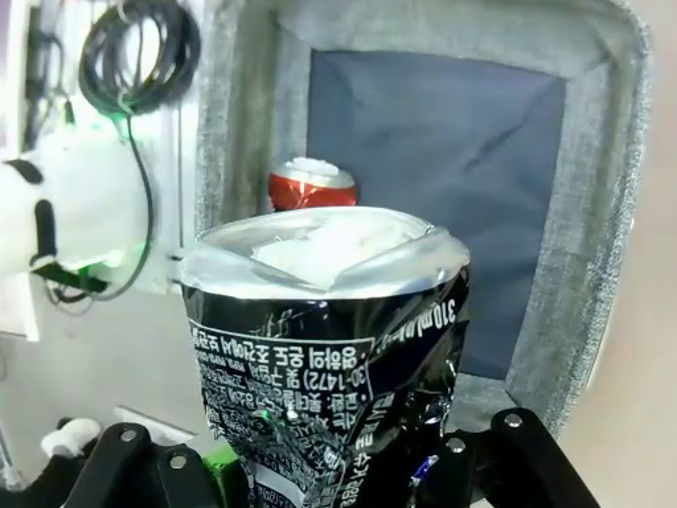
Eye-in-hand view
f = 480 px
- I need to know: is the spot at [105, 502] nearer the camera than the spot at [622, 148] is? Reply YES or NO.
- YES.
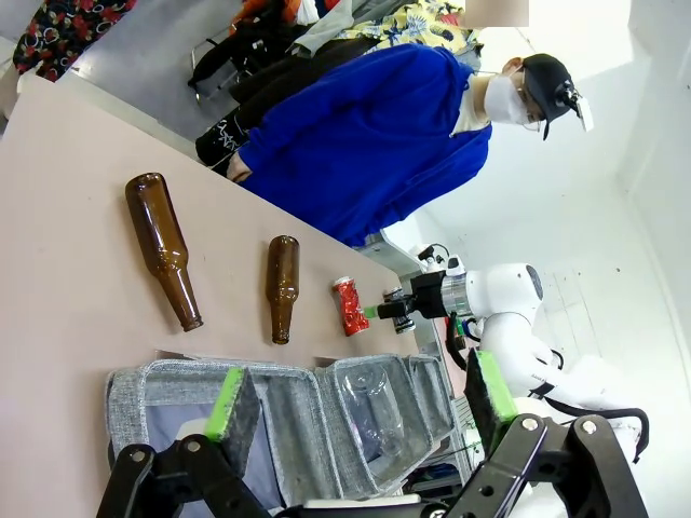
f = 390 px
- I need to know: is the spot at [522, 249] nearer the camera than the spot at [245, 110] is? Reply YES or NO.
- NO.
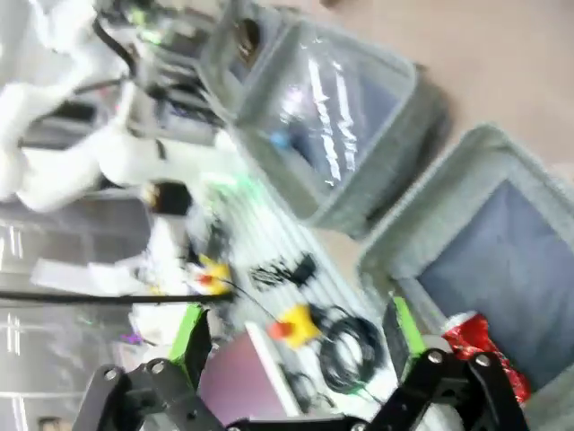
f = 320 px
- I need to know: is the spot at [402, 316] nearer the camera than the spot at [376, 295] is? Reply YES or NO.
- YES.
